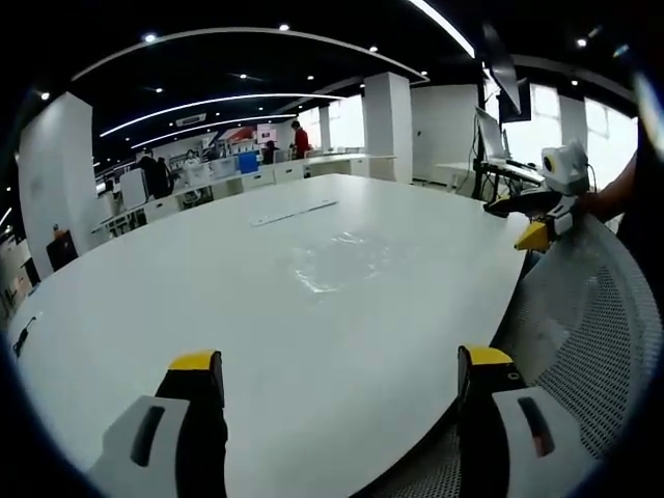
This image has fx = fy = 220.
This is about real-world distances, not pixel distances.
**Between pixel (434, 362) and pixel (423, 181), what's the distance? Roughly is fine.**
181in or so.

**From the camera's point of view, is pixel (241, 141) more than 300in away? Write 1 for yes and 0 for no.**
0

**Which has more distance from the camera: pixel (459, 214) or pixel (434, 362)?**
pixel (459, 214)

